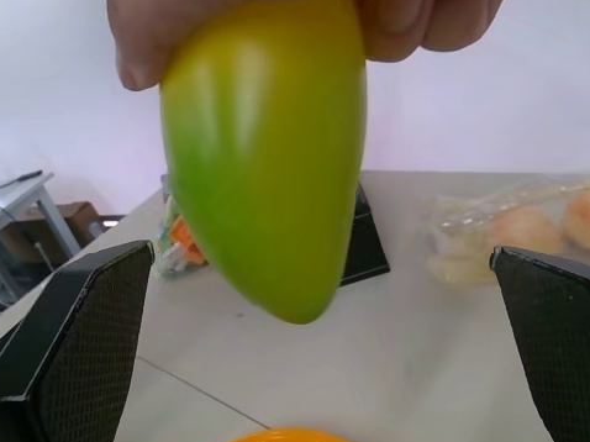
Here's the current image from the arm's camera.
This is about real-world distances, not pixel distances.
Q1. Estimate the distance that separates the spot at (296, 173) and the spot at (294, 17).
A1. 3.2 cm

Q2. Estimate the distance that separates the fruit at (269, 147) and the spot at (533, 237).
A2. 41.9 cm

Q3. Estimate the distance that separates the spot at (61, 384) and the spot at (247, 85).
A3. 6.8 cm

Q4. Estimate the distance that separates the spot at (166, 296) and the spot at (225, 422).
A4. 22.3 cm

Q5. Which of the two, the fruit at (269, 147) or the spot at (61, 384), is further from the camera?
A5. the fruit at (269, 147)

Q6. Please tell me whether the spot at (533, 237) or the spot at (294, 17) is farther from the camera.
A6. the spot at (533, 237)

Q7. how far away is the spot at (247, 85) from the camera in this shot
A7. 10.2 cm

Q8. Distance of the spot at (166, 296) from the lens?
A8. 59.5 cm

